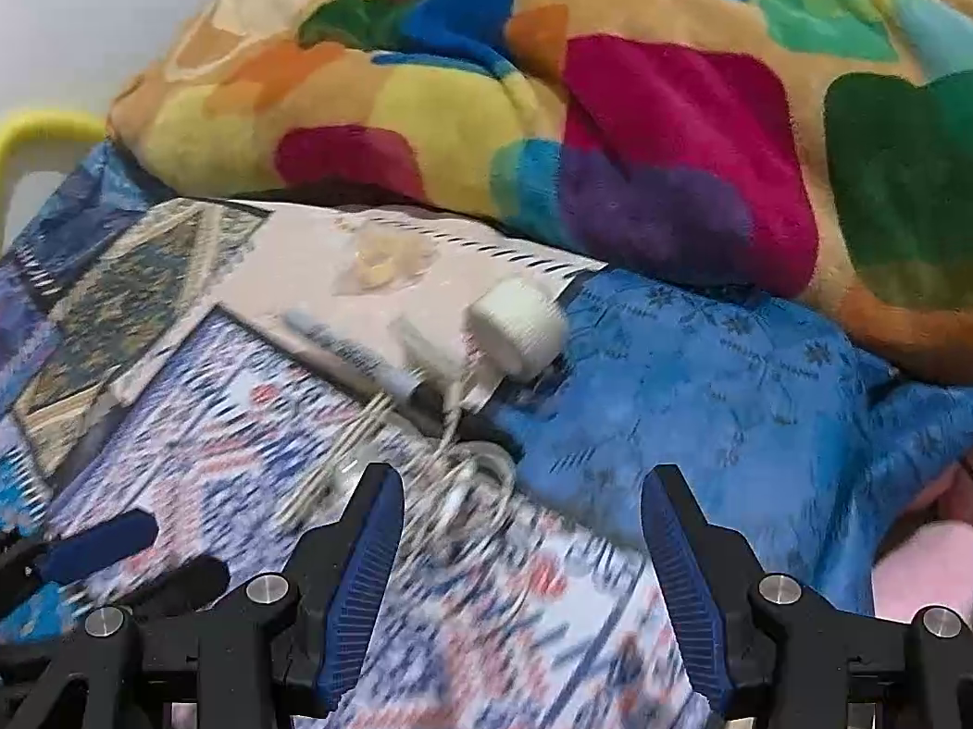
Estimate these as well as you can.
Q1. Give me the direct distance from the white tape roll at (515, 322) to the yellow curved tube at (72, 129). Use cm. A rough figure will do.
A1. About 125 centimeters.

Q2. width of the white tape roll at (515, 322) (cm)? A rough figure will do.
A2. It measures about 4 centimeters.

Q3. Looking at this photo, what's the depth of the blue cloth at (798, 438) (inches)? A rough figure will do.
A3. Maybe 8 inches.

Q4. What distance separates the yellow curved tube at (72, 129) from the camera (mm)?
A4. Its depth is about 887 millimeters.

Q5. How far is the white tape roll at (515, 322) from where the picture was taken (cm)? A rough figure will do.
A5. Depth: 21 centimeters.

